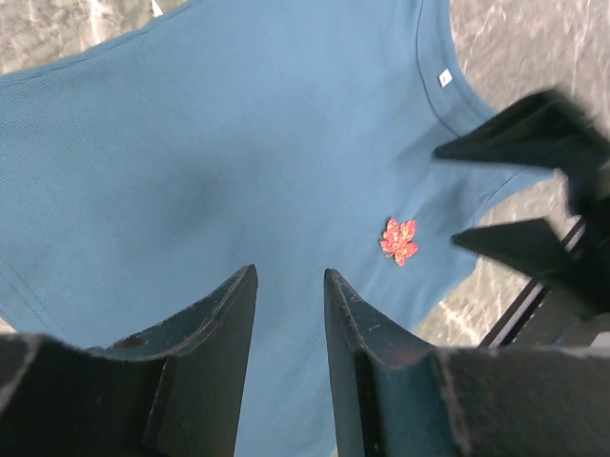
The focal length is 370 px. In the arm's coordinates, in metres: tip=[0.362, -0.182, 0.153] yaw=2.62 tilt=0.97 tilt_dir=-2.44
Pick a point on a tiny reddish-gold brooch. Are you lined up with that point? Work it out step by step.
Tiny reddish-gold brooch: at (396, 243)
Spot straight below the gripper: (213, 256)
Offset right in the picture ≈ 0.170 m
Offset up in the picture ≈ 0.009 m
Picture right, in the arm's axes = (cos(yaw), sin(yaw)) = (cos(2.62), sin(2.62)) = (-0.867, 0.498)
Picture up, in the arm's axes = (-sin(yaw), cos(yaw)) = (-0.498, -0.867)
Move = offset right · picture right + offset up · picture up = 0.170 · (-0.867, 0.498) + 0.009 · (-0.498, -0.867) = (-0.152, 0.077) m
New position = tip + move = (0.362, -0.182) + (-0.152, 0.077) = (0.210, -0.105) m
Length of the move = √((-0.152)² + 0.077²) = 0.170 m
Lined up (within 0.02 m)? 0.170 ≥ 0.02, so no
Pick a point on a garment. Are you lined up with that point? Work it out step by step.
Garment: at (235, 133)
Spot straight below the gripper: (213, 256)
Offset right in the picture ≈ 0.015 m
Offset up in the picture ≈ 0.090 m
Picture right, in the arm's axes = (cos(yaw), sin(yaw)) = (cos(2.62), sin(2.62)) = (-0.867, 0.498)
Picture up, in the arm's axes = (-sin(yaw), cos(yaw)) = (-0.498, -0.867)
Move = offset right · picture right + offset up · picture up = 0.015 · (-0.867, 0.498) + 0.090 · (-0.498, -0.867) = (-0.058, -0.071) m
New position = tip + move = (0.362, -0.182) + (-0.058, -0.071) = (0.304, -0.253) m
Length of the move = √((-0.058)² + (-0.071)²) = 0.092 m
Lined up (within 0.02 m)? 0.092 ≥ 0.02, so no
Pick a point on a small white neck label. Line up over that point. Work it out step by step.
Small white neck label: at (445, 76)
Spot straight below the gripper: (213, 256)
Offset right in the picture ≈ 0.226 m
Offset up in the picture ≈ 0.175 m
Picture right, in the arm's axes = (cos(yaw), sin(yaw)) = (cos(2.62), sin(2.62)) = (-0.867, 0.498)
Picture up, in the arm's axes = (-sin(yaw), cos(yaw)) = (-0.498, -0.867)
Move = offset right · picture right + offset up · picture up = 0.226 · (-0.867, 0.498) + 0.175 · (-0.498, -0.867) = (-0.283, -0.039) m
New position = tip + move = (0.362, -0.182) + (-0.283, -0.039) = (0.079, -0.221) m
Length of the move = √((-0.283)² + (-0.039)²) = 0.286 m
Already lined up (within 0.02 m)? 0.286 ≥ 0.02, so no
